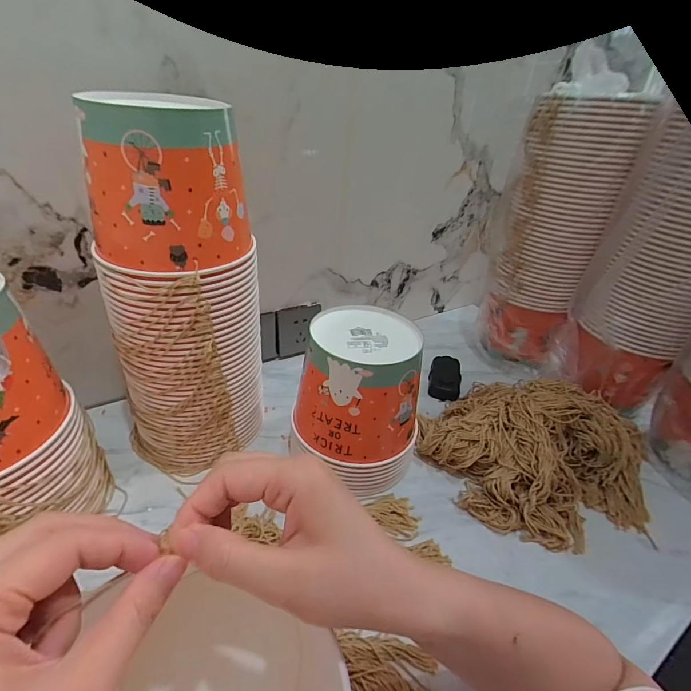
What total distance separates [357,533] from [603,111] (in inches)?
24.47

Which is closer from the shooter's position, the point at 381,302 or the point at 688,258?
the point at 688,258

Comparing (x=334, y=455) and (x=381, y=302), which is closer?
(x=334, y=455)

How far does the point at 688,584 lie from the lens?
0.452 m

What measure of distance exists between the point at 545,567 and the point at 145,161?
560 millimetres

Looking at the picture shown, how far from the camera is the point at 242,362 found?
1.585 ft

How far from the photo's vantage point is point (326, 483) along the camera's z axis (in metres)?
0.203

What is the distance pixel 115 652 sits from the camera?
0.519ft

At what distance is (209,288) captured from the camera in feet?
1.294

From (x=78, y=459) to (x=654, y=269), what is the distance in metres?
0.765

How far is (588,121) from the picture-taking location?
0.539 meters

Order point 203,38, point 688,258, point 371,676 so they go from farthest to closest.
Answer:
point 688,258 → point 203,38 → point 371,676

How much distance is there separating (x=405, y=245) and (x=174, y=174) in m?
0.504

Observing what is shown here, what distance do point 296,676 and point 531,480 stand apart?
330mm

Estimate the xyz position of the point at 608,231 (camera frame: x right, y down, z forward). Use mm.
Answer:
(394, -171, 598)

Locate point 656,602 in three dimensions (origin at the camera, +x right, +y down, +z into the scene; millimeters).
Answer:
(327, 271, 421)

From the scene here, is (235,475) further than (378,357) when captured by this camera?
No

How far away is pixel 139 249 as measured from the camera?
0.360 m

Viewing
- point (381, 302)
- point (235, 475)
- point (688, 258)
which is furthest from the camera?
point (381, 302)

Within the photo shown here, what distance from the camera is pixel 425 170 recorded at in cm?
71.3

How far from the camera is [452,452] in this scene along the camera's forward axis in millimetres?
528

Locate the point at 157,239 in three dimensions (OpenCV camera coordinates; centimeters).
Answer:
(-16.7, -9.4, 35.6)

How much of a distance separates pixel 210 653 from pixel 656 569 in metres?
0.481
